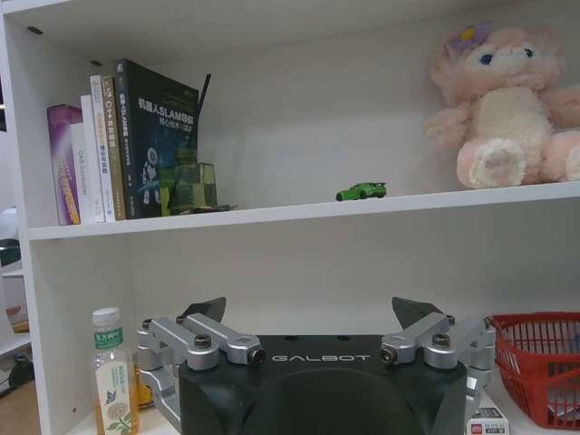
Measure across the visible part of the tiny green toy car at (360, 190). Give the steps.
Real span: about 7.3 cm
Edge pixels: (338, 192), (386, 189)
Span in the image = sqrt((386 - 338)^2 + (192 - 189)^2) = 48 px
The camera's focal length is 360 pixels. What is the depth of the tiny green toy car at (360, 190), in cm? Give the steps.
Depth = focal length * real span / span in the image = 360 * 7.3 / 48 = 54.8 cm
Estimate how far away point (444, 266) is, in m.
0.665
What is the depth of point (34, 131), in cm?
57.9
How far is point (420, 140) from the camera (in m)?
0.661
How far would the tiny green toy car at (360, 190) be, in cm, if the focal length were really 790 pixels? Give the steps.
Depth = focal length * real span / span in the image = 790 * 7.3 / 48 = 120.1 cm
